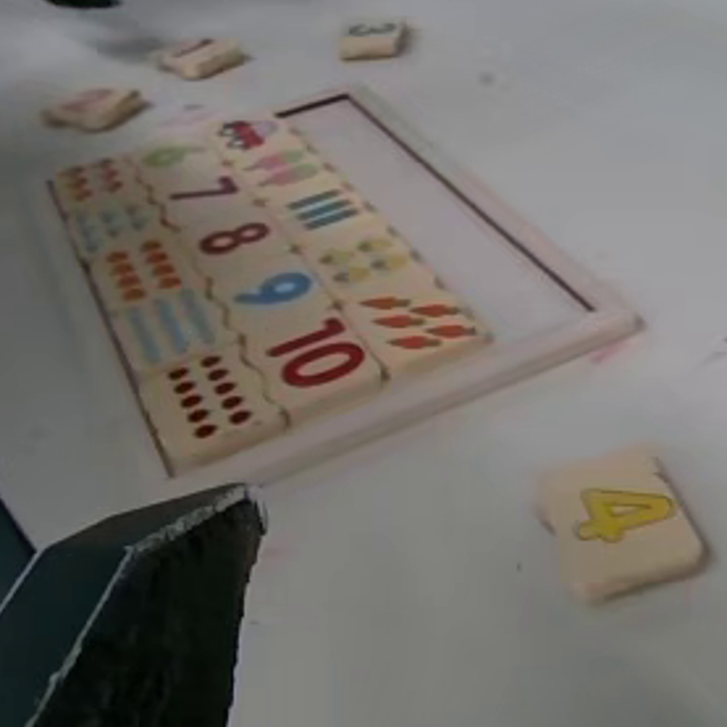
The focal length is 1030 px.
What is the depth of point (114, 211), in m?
0.336
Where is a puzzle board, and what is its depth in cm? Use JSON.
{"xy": [303, 287], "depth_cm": 28.8}
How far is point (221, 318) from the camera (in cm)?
28.0
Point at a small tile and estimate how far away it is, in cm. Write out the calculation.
Position in the image: (211, 410)
Opposite edges: (155, 433), (261, 383)
Span in the image = sqrt((261 - 155)^2 + (433 - 383)^2) = 117 px
Actual span ≈ 2.8 cm
Distance from the camera = focal length * actual span / span in the image = 1030 * 2.8 / 117 = 24.6 cm
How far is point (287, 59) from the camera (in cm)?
43.7
